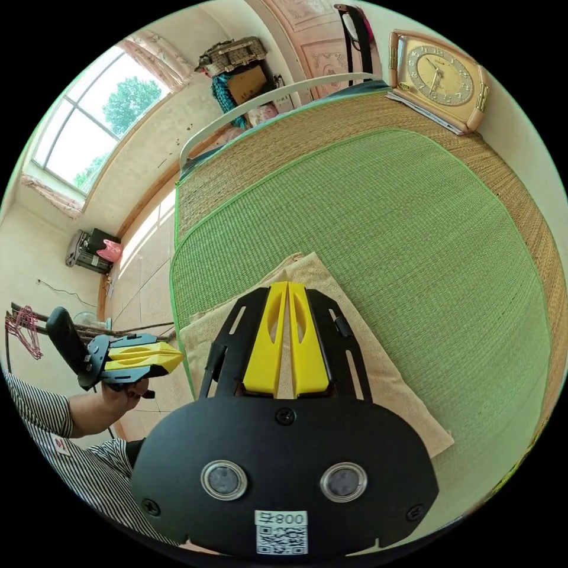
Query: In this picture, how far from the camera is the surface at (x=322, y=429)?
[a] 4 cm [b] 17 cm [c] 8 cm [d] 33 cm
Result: a
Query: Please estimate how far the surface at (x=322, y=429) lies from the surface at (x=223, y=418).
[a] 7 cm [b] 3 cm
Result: b
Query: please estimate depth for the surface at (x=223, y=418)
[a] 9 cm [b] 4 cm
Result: b
